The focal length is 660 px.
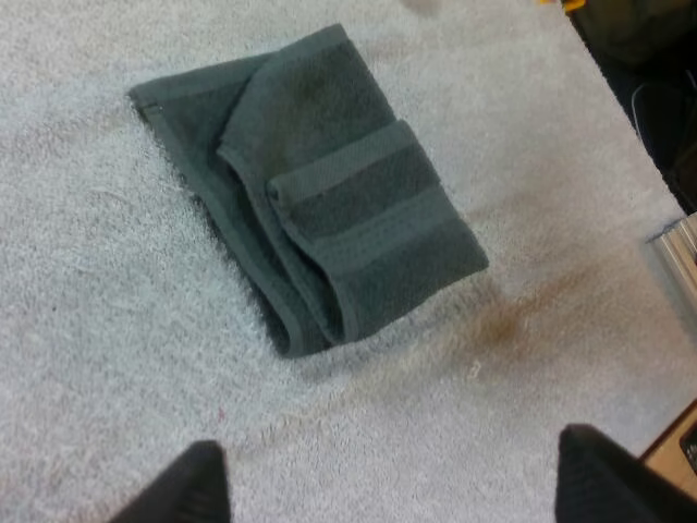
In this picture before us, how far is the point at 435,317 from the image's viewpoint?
0.400 m

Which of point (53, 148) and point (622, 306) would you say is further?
point (622, 306)

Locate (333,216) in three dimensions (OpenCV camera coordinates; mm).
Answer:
(-18, -33, 379)

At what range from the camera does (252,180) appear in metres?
0.356

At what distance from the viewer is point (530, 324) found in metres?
0.444

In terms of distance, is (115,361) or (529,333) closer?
(115,361)

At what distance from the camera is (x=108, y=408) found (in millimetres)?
286

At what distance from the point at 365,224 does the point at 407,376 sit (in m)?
0.091

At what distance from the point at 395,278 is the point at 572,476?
0.290 metres

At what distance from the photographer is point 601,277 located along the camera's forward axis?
1.648 feet

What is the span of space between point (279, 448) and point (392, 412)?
2.78 inches

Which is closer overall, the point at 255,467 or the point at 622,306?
the point at 255,467

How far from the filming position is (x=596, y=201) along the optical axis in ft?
1.735

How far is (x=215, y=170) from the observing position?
1.143 ft

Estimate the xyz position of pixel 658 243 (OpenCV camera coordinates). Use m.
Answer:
(0.245, -0.025, 0.560)

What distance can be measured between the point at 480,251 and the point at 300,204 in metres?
0.130

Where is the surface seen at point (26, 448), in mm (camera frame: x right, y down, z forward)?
(-134, 69, 265)

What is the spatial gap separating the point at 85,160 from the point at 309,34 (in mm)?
171

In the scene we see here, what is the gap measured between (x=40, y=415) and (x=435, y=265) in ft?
0.748

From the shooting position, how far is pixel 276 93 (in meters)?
0.382

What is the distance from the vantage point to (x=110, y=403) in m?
0.287
